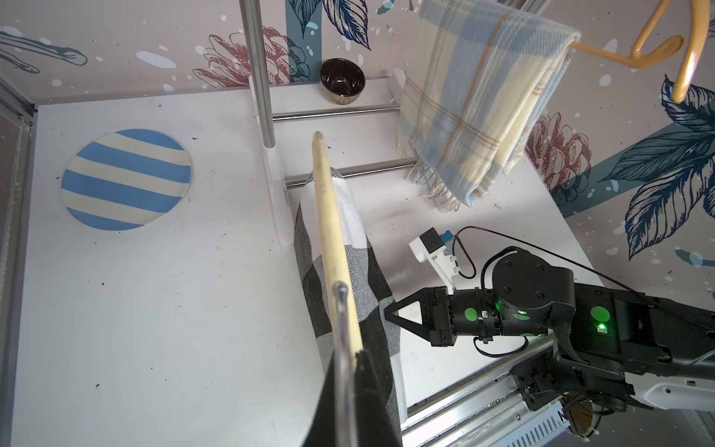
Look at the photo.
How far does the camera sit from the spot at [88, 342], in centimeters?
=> 37.8
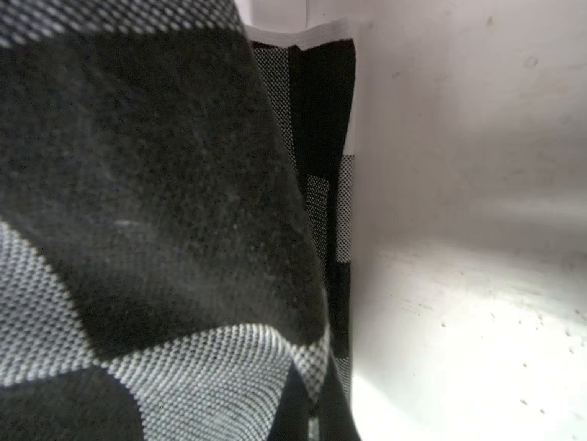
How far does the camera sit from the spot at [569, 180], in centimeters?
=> 8.3
